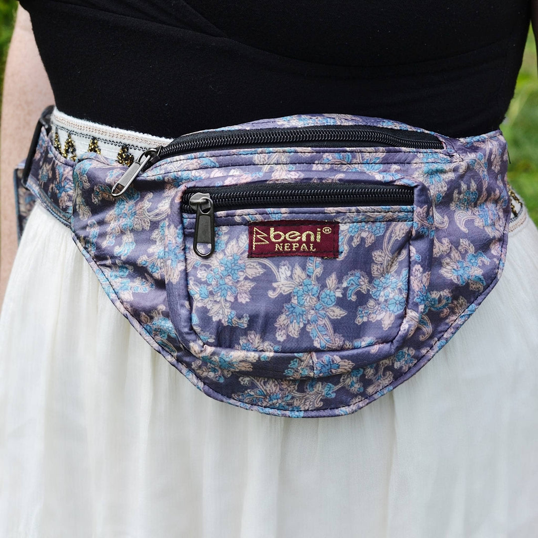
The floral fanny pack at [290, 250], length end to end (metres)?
Approximately 0.269m.

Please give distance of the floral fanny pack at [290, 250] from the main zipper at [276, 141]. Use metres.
About 0.070m apart.

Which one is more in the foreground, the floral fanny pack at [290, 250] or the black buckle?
The floral fanny pack is closest.

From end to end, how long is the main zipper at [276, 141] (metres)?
It's 0.197m long.

